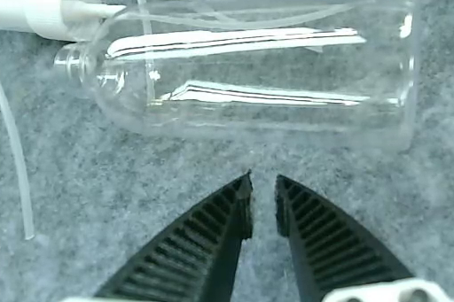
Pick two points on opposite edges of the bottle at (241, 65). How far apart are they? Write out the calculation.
Physical size ≈ 13.3 cm
Endpoints: (55, 62), (416, 69)
Size in the image = √((416 − 55)² + (69 − 62)²) = 361 px
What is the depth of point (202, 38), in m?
0.141
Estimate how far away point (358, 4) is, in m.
0.128
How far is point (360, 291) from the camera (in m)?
0.079
